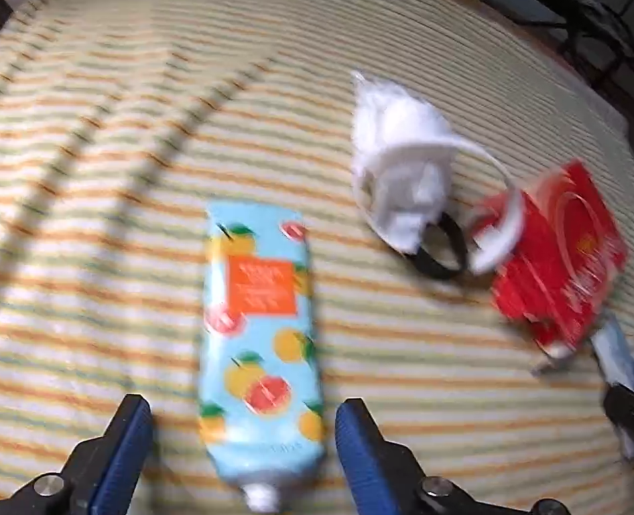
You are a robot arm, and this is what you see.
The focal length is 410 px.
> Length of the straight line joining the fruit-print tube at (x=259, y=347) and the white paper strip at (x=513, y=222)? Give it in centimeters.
12.0 centimeters
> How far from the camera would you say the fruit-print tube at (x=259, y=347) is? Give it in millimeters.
126 millimeters
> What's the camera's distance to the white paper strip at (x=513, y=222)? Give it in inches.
6.5 inches
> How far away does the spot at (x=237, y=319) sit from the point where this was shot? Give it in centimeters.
12.8 centimeters
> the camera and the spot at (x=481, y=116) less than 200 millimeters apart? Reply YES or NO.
NO
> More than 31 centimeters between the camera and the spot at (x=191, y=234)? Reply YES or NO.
NO
